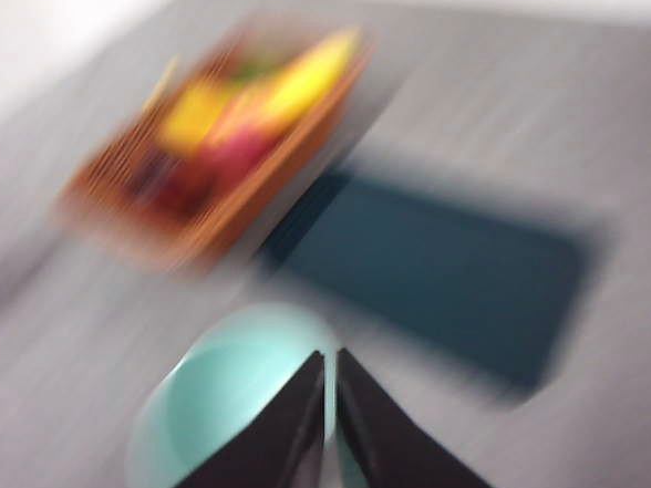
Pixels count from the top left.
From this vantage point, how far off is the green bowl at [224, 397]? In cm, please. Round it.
From the viewpoint of this photo, the green bowl at [224, 397] is 36 cm away.

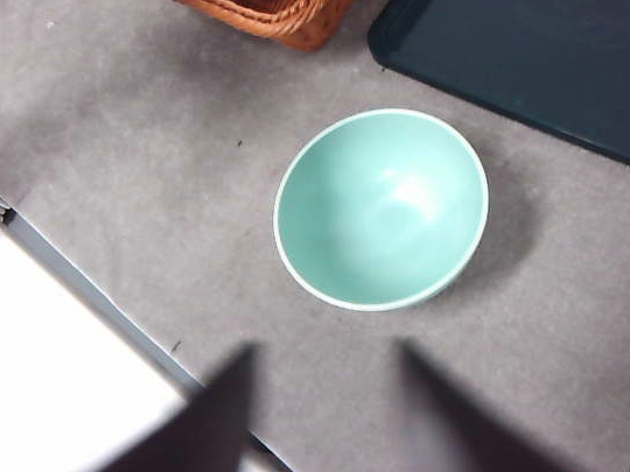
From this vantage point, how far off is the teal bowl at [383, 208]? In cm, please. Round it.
From the viewpoint of this photo, the teal bowl at [383, 208] is 34 cm away.

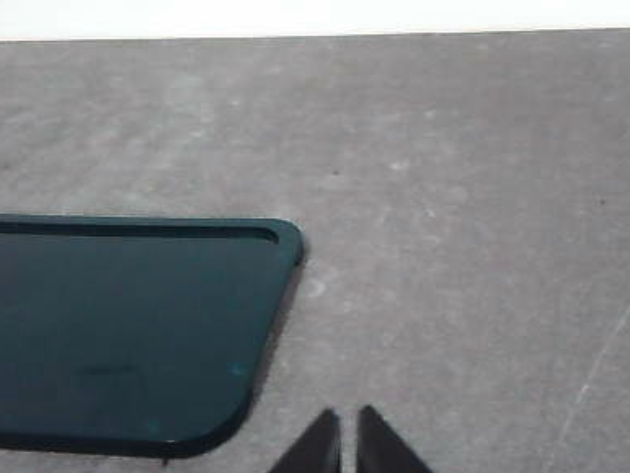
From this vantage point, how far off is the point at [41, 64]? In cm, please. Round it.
From the viewpoint of this photo, the point at [41, 64] is 70 cm away.

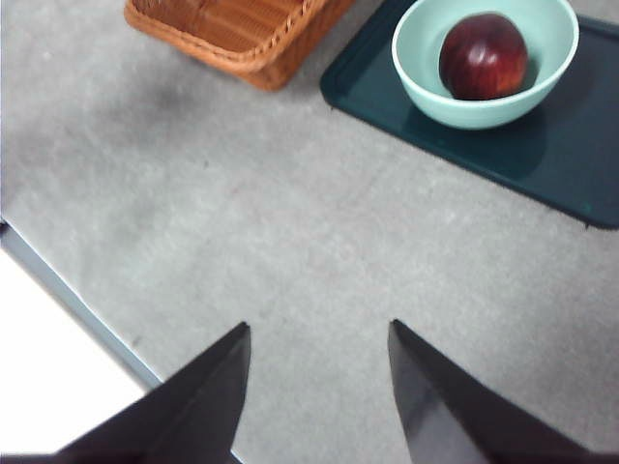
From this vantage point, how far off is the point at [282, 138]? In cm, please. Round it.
From the viewpoint of this photo, the point at [282, 138] is 38 cm away.

